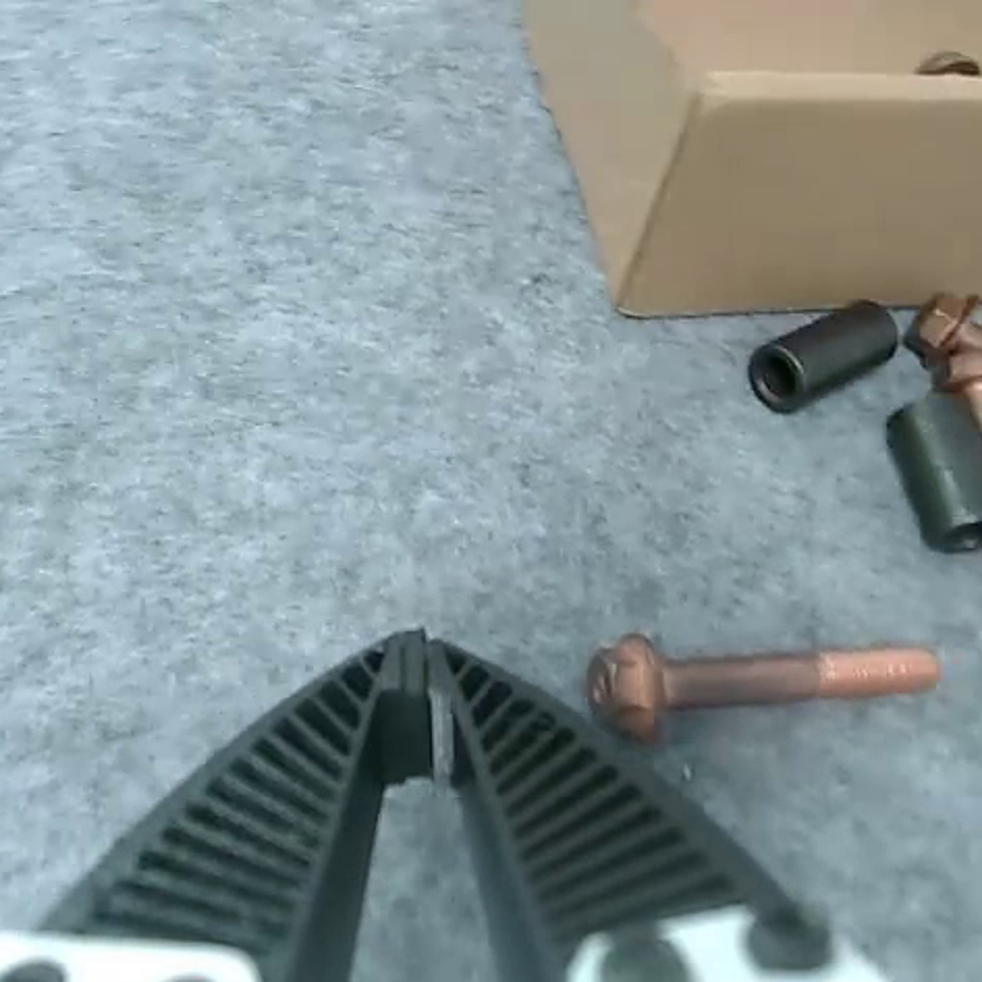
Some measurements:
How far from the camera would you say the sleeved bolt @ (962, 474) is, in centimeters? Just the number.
21.2

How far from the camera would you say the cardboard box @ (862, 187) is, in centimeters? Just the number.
21.5

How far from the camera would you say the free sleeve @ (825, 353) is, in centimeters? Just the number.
22.5

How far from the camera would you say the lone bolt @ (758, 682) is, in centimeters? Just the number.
18.5

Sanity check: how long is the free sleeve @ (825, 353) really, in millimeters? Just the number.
39

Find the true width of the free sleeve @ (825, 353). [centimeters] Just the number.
1.7

